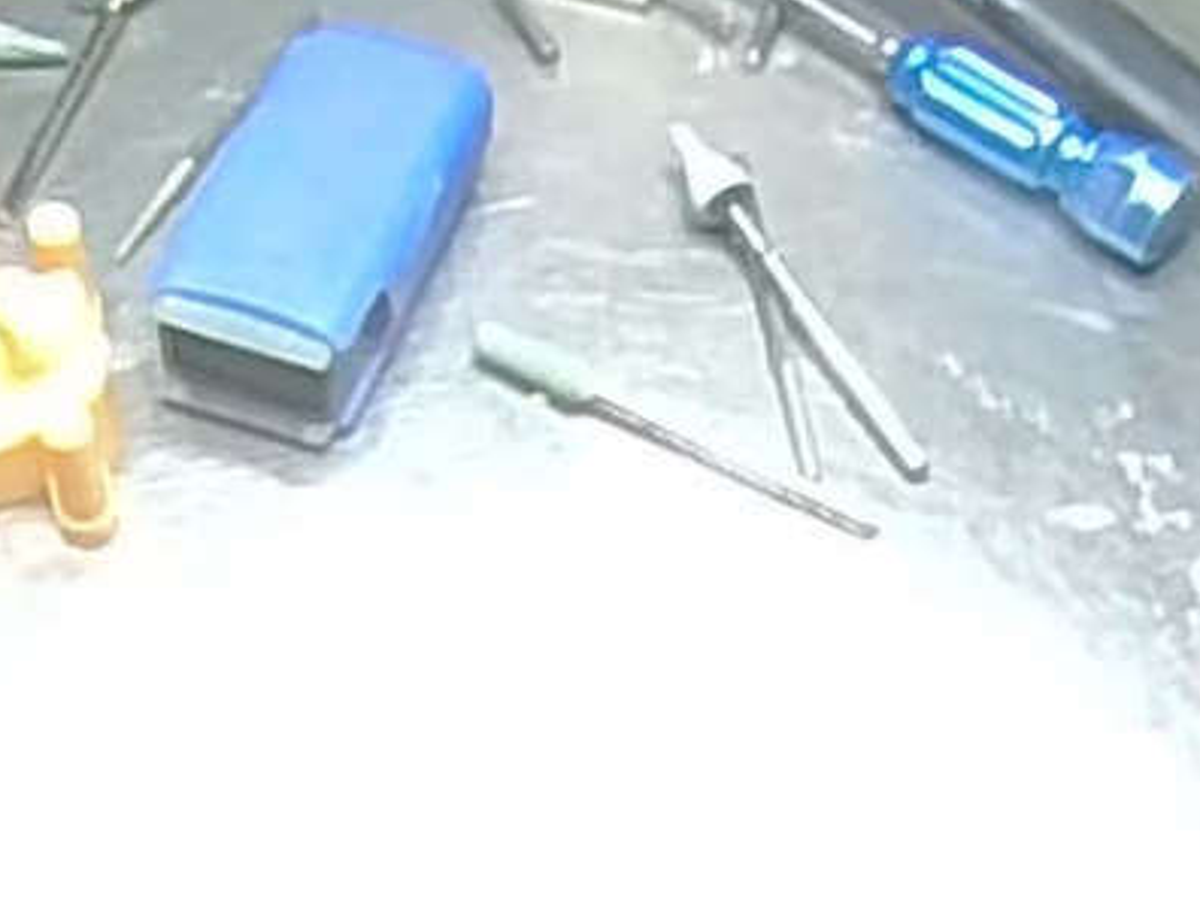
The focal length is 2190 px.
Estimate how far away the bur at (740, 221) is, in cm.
23.1
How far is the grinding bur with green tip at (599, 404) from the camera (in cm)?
22.4
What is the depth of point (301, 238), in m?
0.222
